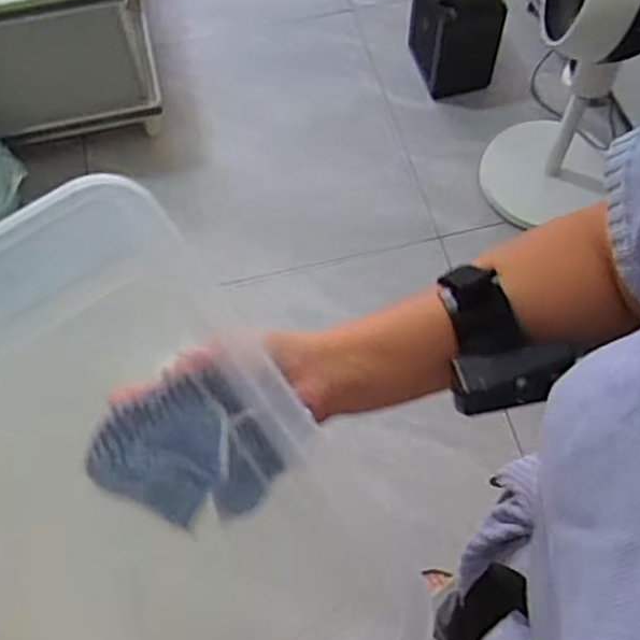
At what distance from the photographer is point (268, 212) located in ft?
5.75

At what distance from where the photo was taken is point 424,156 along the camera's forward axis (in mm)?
1798

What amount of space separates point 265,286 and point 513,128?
2.382 feet

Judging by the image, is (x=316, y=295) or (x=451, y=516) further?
(x=316, y=295)

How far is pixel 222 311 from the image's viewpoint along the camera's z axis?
64.54 inches

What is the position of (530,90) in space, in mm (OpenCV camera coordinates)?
(550, -597, 1879)

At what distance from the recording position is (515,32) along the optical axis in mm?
1868

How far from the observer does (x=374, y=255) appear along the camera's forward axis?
1710mm

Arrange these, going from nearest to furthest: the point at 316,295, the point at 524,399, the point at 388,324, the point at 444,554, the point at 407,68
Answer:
1. the point at 524,399
2. the point at 388,324
3. the point at 444,554
4. the point at 316,295
5. the point at 407,68

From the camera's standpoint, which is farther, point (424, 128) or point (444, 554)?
point (424, 128)

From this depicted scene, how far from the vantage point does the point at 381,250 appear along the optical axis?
5.627 feet

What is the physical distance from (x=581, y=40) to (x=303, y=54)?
1.00 m

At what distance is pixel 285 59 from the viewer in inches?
81.46

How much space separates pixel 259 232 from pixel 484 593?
1.31 metres

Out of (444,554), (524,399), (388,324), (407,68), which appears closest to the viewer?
(524,399)

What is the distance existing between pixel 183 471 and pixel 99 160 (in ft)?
5.63

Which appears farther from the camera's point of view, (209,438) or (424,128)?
(424,128)

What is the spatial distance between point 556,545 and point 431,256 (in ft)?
4.56

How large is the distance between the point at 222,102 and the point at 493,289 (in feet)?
5.66

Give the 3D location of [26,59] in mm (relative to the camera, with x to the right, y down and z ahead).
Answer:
(-691, -612, 1687)

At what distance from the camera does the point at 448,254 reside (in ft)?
5.59

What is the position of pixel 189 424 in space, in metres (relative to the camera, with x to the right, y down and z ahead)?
(-0.079, 0.063, 0.436)

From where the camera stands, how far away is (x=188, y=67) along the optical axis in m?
2.06
